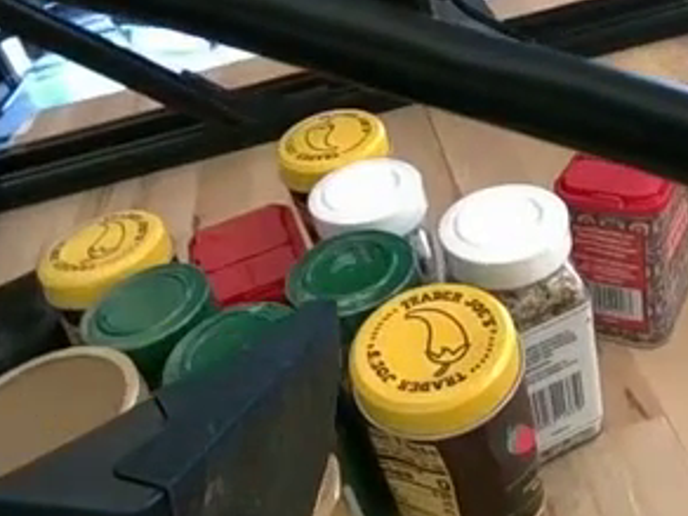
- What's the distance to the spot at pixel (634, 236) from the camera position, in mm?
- Looks like 292 millimeters.
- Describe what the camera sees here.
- A group of jars and containers with yellow, white, green and red lids stands together on a light wooden surface. Black bars cross the top of the view, and a dark gripper part reaches in from the bottom left. A tan round object is partly visible at the left edge.
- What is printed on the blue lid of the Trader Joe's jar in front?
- That lid is yellow, not blue; it shows a pepper-like drawing and the Trader Joe's name.
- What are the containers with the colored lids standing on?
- They are standing on a light wooden surface.
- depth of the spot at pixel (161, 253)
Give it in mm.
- The spot at pixel (161, 253) sits about 309 millimeters away.
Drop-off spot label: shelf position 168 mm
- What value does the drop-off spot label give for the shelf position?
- The label gives a shelf position of 168 mm.
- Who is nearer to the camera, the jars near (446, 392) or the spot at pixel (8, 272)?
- I'd say the jars near (446, 392).
